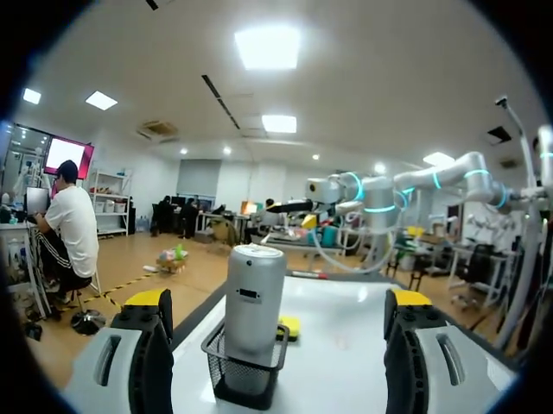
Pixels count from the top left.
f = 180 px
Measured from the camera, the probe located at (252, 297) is 0.13 meters away.
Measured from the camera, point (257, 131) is 3.52 meters away.
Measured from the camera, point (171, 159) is 4.84 meters away.
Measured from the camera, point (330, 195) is 0.50 meters away.
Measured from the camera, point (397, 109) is 1.91 meters away.
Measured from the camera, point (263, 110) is 2.68 meters away.
